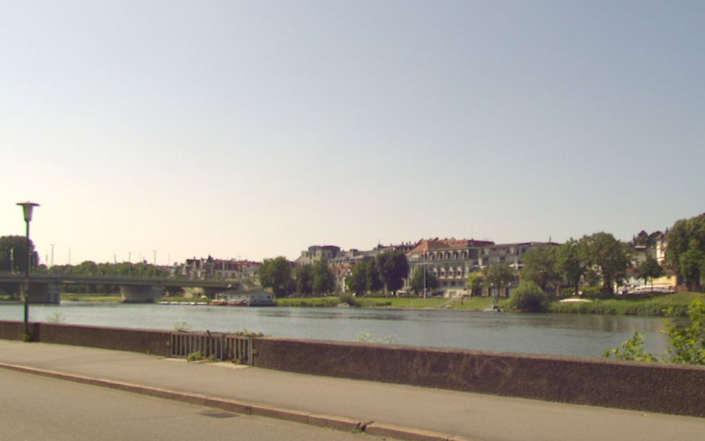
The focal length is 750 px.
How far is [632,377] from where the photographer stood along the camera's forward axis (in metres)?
9.24

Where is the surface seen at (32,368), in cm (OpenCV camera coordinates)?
(-642, 291, 1517)

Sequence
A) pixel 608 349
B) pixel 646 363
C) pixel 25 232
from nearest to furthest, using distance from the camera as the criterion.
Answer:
pixel 646 363
pixel 608 349
pixel 25 232

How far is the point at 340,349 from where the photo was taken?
510 inches

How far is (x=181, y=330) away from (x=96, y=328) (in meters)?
3.23

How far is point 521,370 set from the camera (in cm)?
1035

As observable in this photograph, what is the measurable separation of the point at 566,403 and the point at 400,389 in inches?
106

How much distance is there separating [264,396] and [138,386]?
260cm

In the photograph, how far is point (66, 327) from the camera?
20553mm

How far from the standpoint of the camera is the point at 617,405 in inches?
367

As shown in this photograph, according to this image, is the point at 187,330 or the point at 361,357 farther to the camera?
the point at 187,330

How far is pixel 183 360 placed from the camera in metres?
16.5

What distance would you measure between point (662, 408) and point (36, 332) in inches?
714

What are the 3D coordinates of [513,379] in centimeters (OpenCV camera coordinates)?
(232, 222, 1049)

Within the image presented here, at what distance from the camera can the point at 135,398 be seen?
11.5 m

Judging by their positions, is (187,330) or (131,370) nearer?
(131,370)

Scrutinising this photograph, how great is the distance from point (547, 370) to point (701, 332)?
2474 mm

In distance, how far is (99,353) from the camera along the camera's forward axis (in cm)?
1835

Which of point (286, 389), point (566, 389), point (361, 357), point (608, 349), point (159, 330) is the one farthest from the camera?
point (159, 330)

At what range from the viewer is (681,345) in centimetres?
1018

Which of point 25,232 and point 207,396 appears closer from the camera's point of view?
point 207,396

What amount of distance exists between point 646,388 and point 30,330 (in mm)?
18346

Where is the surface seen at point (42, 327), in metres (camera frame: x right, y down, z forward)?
(-8.77, 2.96, 21.42)
